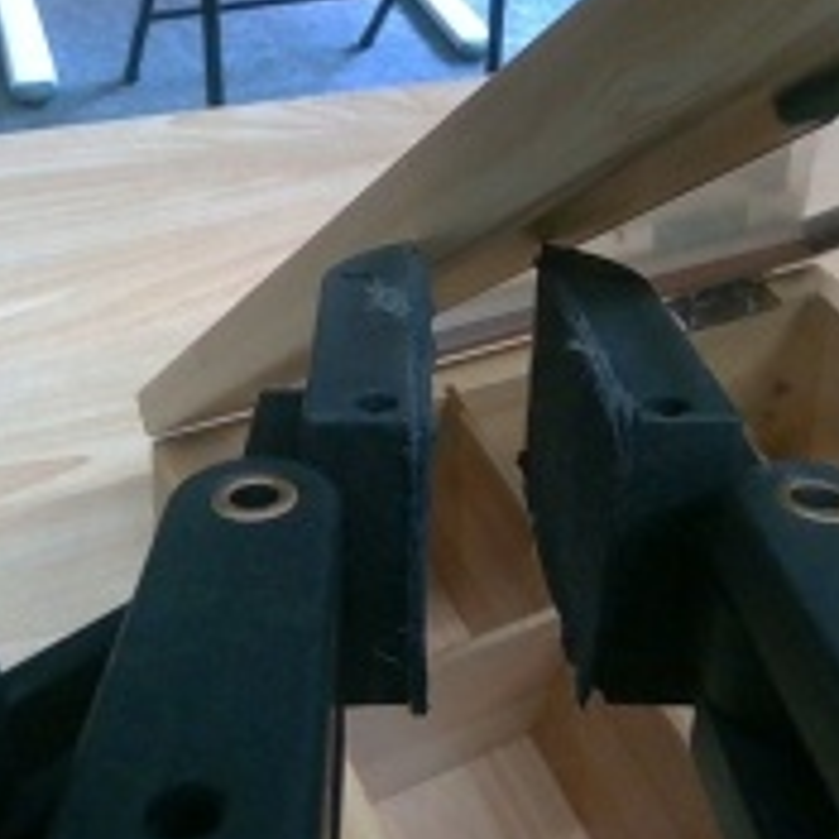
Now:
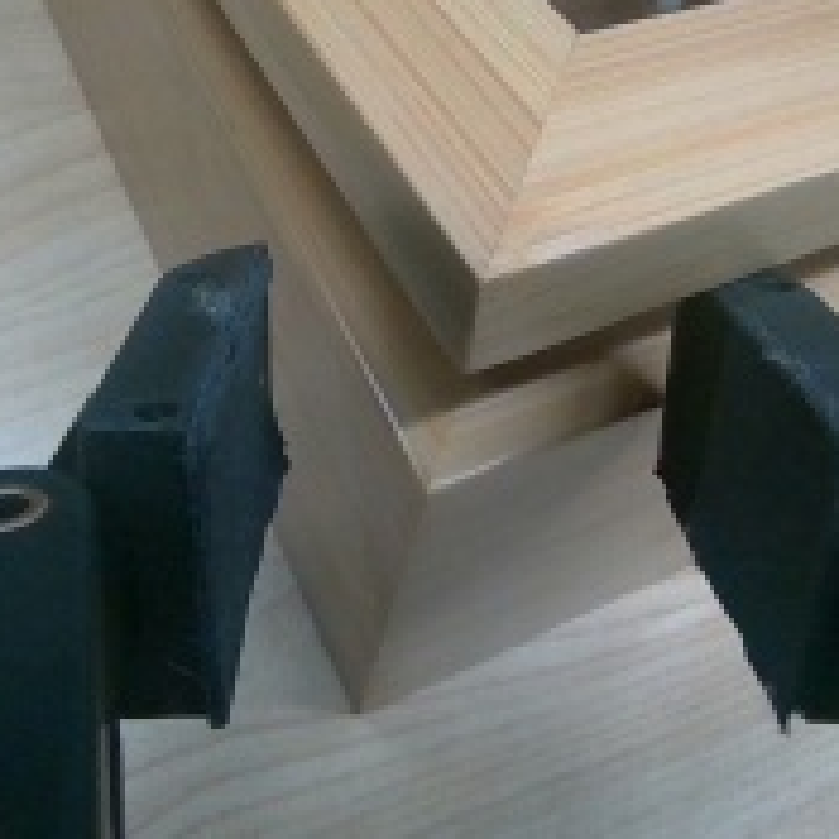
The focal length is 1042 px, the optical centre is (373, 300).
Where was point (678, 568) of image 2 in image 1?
out of view
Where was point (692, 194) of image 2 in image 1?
out of view
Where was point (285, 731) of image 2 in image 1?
out of view
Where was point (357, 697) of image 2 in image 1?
out of view
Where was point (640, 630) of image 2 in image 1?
out of view
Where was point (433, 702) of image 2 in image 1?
out of view
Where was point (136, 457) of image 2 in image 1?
on the gripper
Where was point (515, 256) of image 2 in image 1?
out of view
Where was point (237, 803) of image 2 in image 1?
out of view
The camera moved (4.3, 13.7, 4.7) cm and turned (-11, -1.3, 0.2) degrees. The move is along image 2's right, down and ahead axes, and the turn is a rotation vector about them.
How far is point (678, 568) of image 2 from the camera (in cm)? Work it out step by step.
Same point in image 1: out of view, so can't triangulate
Depth ~ 17.1 cm
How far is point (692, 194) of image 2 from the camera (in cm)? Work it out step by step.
Same point in image 1: out of view, so can't triangulate
Depth ~ 8.4 cm
